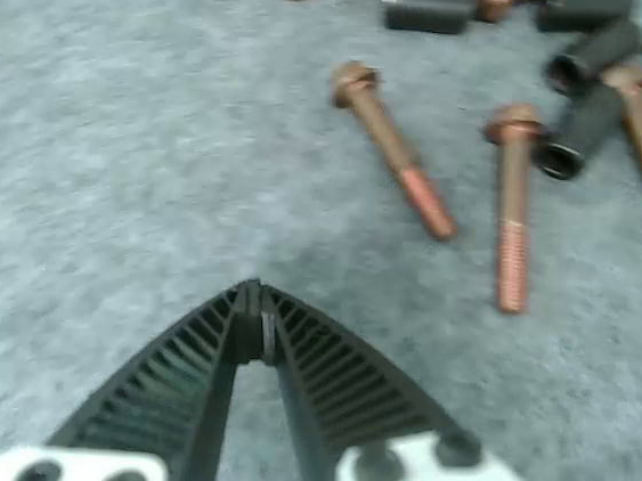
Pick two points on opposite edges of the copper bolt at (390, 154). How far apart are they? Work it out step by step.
Actual size ≈ 7.1 cm
Edges: (343, 65), (431, 233)
Apparent size = √((431 - 343)² + (233 - 65)²) = 190 px
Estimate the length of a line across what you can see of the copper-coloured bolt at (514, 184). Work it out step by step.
Actual size ≈ 7.4 cm
Edges: (514, 104), (514, 312)
Apparent size = 312 - 104 = 208 px
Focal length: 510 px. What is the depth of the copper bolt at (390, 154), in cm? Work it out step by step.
Depth = focal length × actual size / apparent size = 510 × 7.1 / 190 = 19.1 cm
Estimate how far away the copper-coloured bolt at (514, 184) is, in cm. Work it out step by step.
Depth = focal length × actual size / apparent size = 510 × 7.4 / 208 = 18.1 cm
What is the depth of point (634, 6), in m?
0.205
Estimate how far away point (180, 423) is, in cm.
8.4
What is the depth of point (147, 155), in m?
0.196
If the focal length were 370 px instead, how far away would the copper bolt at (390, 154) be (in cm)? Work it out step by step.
Depth = focal length × actual size / apparent size = 370 × 7.1 / 190 = 13.8 cm
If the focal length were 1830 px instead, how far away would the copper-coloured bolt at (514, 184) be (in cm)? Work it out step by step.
Depth = focal length × actual size / apparent size = 1830 × 7.4 / 208 = 65.1 cm
